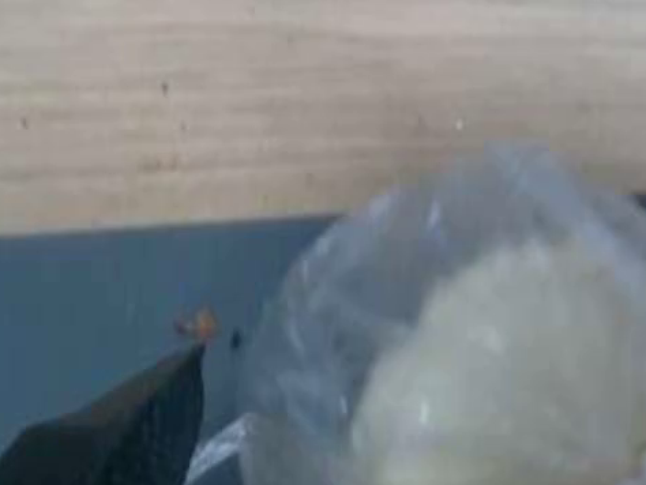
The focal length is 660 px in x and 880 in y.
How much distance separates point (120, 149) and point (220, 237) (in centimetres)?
4.1

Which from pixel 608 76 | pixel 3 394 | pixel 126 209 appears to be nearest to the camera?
pixel 3 394

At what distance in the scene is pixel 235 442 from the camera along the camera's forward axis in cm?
15.0

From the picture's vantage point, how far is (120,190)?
7.76 inches

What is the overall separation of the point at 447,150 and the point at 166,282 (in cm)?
9.0

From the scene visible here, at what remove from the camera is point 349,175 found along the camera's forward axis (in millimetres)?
202

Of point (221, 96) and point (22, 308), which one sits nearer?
point (22, 308)

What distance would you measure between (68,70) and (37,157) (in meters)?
0.030

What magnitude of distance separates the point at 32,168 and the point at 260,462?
0.345ft

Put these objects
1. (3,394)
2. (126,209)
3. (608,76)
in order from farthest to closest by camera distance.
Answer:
(608,76)
(126,209)
(3,394)

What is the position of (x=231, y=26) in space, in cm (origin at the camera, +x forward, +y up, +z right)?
(23.8, 5.4, -3.0)

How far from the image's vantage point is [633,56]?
0.238 meters

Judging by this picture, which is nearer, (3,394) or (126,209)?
(3,394)

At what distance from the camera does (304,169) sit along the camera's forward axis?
20.2 cm

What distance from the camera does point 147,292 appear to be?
17.5 cm

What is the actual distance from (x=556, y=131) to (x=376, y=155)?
6.2 centimetres

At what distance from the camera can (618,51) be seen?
23.9cm

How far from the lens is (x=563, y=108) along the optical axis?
22.1 centimetres

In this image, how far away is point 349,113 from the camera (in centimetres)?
21.6

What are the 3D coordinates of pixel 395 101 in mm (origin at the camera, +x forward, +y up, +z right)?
(220, 34, 25)

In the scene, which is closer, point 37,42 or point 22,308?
point 22,308

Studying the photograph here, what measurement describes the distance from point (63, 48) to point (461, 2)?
0.136 metres

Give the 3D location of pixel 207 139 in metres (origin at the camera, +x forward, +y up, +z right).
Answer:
(0.208, 0.022, -0.033)
